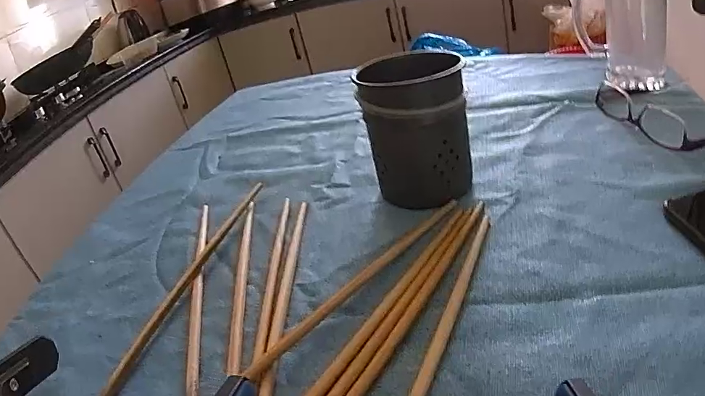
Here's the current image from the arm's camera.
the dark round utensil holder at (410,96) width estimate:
69 millimeters
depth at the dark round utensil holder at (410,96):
272 millimeters
